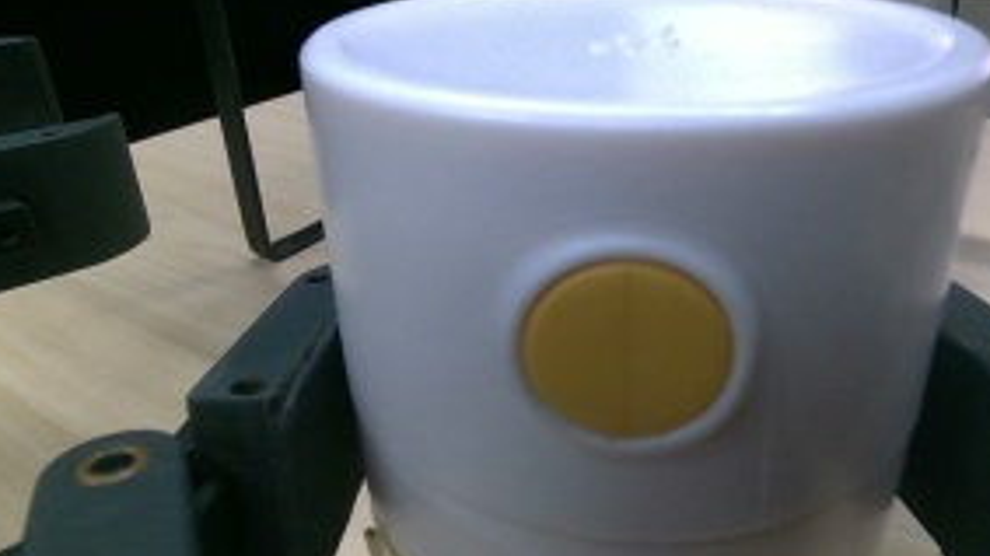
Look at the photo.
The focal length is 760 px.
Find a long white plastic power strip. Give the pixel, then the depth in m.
This image doesn't seem to have a long white plastic power strip in it.
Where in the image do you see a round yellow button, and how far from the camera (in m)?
627,351, 0.06 metres
